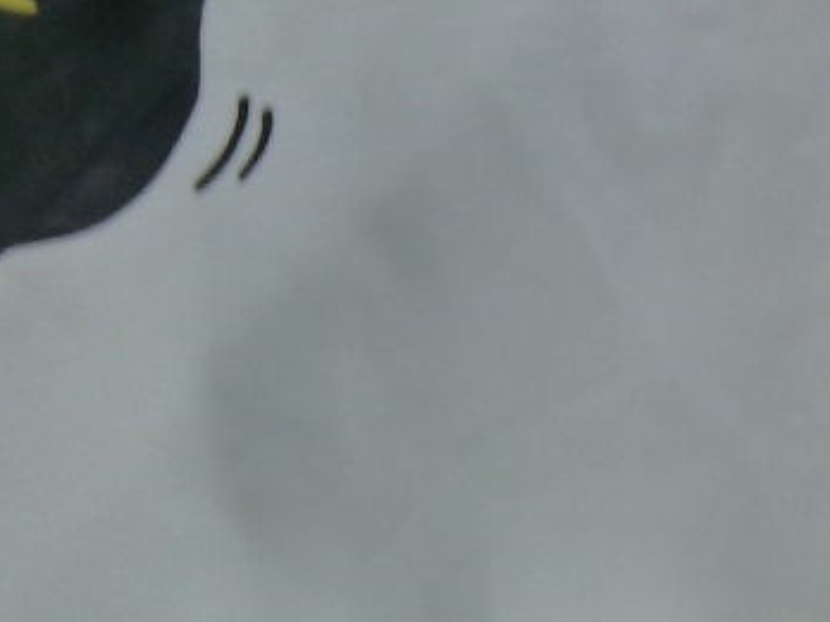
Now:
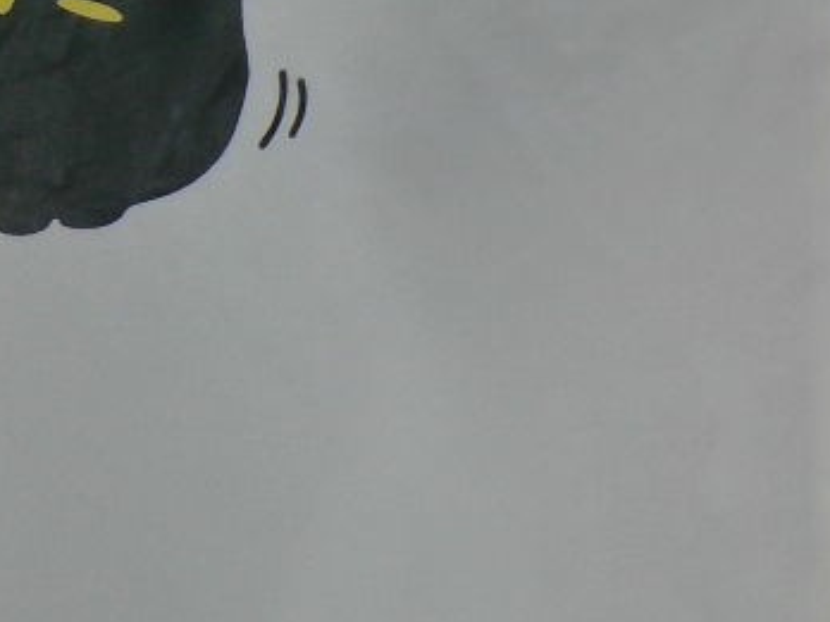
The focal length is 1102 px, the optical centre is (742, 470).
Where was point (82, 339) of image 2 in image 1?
out of view
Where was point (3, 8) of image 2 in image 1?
out of view
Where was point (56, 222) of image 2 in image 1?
out of view
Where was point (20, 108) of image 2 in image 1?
out of view
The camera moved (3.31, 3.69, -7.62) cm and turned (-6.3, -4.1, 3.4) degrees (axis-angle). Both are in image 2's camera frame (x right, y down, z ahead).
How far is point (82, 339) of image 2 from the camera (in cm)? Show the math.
In image 1: out of view, so can't triangulate
Depth ≈ 30.3 cm
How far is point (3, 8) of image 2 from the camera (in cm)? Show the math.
In image 1: out of view, so can't triangulate
Depth ≈ 29.6 cm
